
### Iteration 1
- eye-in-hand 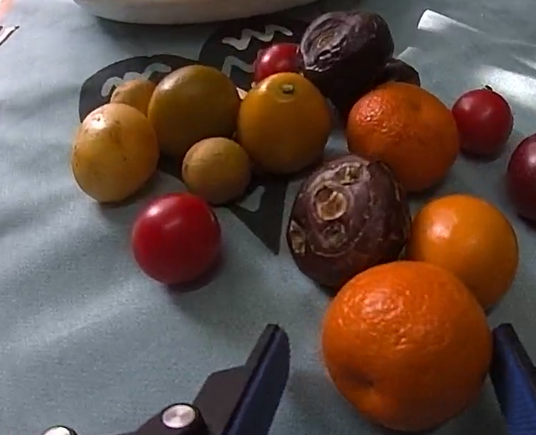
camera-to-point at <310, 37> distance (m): 0.18
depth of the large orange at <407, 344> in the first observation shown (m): 0.09

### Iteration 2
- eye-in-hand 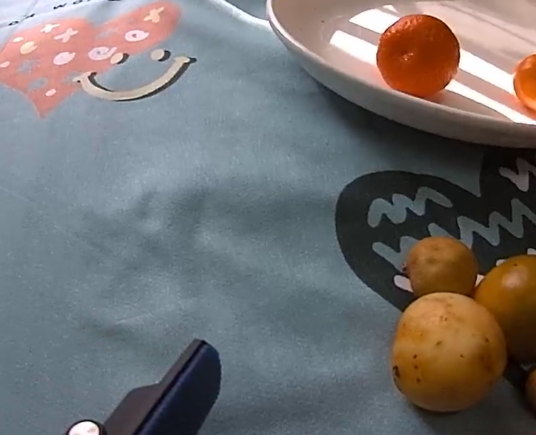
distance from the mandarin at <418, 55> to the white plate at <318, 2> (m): 0.13
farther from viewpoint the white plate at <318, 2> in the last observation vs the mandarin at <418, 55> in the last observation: white plate

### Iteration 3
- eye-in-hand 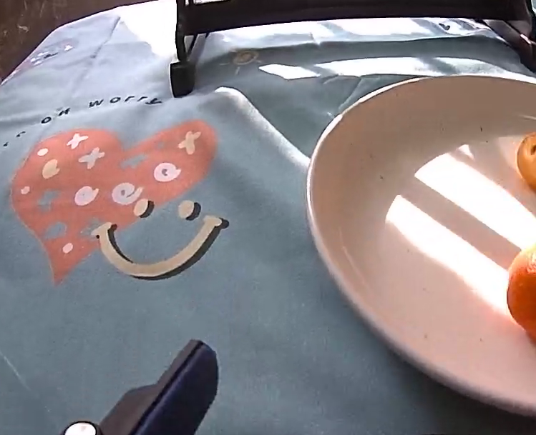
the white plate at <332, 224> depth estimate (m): 0.20
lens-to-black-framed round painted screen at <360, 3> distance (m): 0.39
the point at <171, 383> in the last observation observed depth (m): 0.10

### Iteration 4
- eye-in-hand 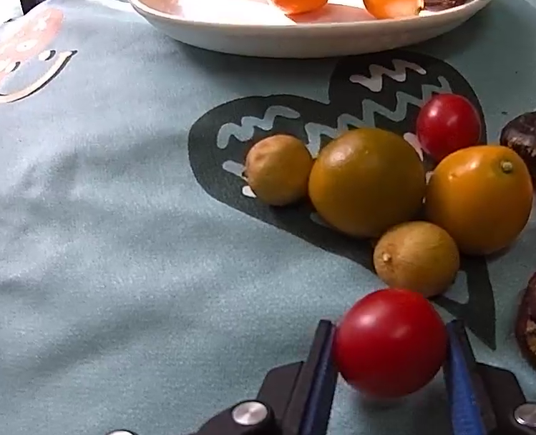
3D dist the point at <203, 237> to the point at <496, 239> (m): 0.11

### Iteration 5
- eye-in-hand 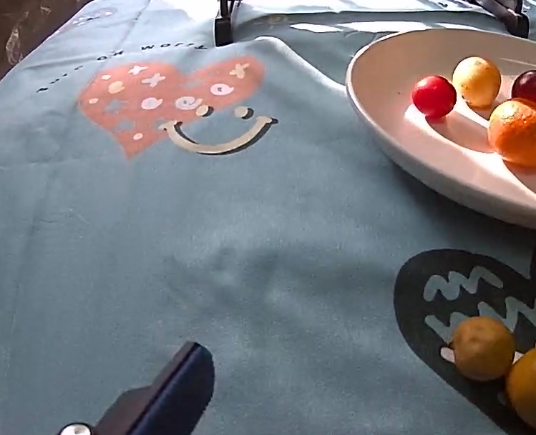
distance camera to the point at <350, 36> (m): 0.40
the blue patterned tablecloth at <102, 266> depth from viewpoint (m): 0.22
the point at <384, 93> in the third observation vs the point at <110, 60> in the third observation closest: point at <384, 93> in the third observation
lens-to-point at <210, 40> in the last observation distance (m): 0.43
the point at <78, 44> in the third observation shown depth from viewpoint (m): 0.49
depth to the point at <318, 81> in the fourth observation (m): 0.22
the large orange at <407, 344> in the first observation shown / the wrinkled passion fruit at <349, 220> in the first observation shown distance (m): 0.05
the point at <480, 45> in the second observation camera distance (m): 0.27
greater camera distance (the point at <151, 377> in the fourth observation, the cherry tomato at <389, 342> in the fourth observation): point at <151, 377> in the fourth observation
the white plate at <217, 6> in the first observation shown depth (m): 0.23
